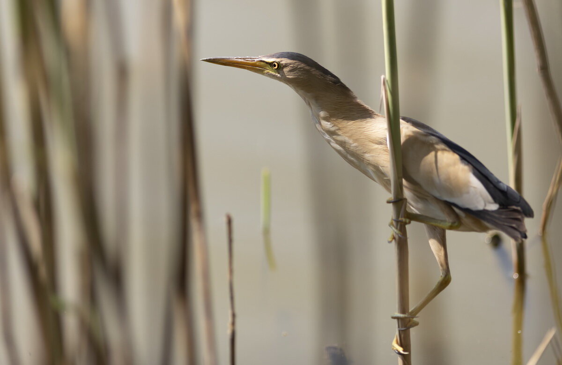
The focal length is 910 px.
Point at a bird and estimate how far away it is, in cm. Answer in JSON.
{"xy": [424, 162], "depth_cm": 78.3}
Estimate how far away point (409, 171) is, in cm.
79.0
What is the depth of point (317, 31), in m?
0.634
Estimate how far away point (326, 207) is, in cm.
60.4
